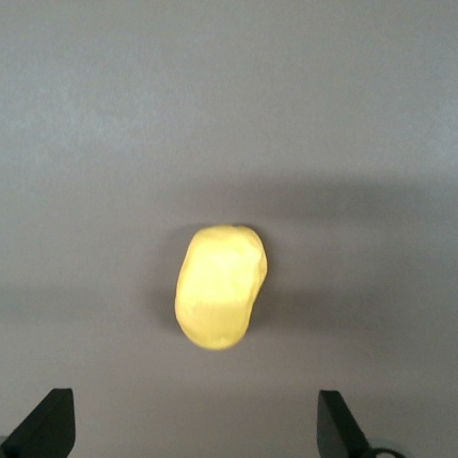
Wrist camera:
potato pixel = (220, 285)
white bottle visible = N
